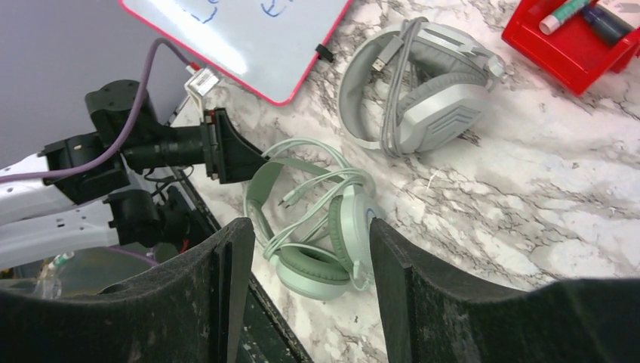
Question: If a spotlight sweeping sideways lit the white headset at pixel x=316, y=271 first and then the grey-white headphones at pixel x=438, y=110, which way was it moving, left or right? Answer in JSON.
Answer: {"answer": "right"}

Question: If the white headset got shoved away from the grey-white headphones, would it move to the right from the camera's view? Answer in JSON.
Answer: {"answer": "no"}

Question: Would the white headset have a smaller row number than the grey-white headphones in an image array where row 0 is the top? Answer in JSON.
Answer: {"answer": "no"}

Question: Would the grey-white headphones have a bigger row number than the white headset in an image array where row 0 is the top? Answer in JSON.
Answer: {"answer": "no"}

